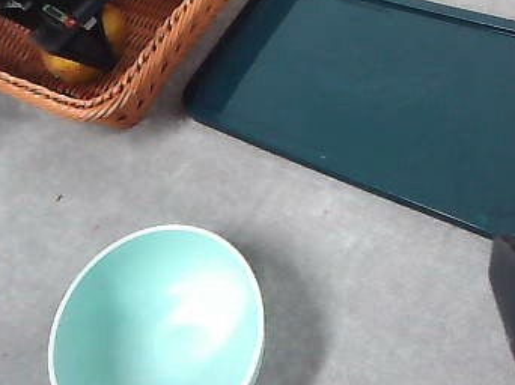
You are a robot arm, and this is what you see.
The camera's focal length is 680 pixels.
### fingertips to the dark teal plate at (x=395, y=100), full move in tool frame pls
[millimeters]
Shift 107 millimeters right, 101 millimeters down and 334 millimeters forward.

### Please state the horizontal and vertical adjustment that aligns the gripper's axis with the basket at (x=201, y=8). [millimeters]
Aligning the claw with the basket at (x=201, y=8) in the gripper's own frame takes 30 millimeters left and 50 millimeters down.

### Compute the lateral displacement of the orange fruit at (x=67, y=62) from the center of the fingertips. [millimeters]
Best guess: 133 millimeters left.

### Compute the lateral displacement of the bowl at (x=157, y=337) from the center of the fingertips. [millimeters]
Best guess: 51 millimeters left.

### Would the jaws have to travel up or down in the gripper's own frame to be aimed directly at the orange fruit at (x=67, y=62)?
For pointing at the orange fruit at (x=67, y=62), the required vertical shift in gripper coordinates is down.

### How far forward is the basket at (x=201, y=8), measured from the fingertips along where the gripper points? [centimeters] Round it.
39 centimeters ahead.

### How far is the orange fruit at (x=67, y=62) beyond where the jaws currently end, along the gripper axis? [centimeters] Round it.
Roughly 39 centimeters.

